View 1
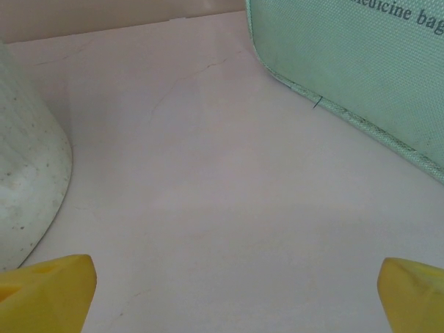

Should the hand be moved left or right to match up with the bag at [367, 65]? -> Right.
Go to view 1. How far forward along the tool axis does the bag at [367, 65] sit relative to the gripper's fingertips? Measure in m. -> 0.12m.
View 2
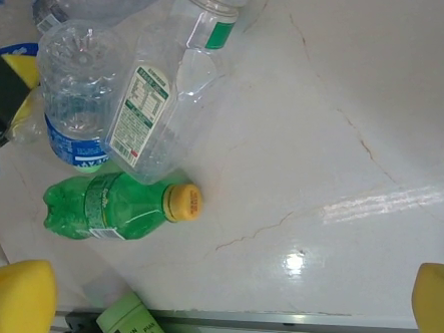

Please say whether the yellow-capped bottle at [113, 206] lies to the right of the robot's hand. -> Nope.
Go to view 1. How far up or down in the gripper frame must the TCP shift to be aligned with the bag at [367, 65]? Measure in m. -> Up 0.05m.
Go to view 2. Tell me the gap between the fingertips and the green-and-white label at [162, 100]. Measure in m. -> 0.17m.
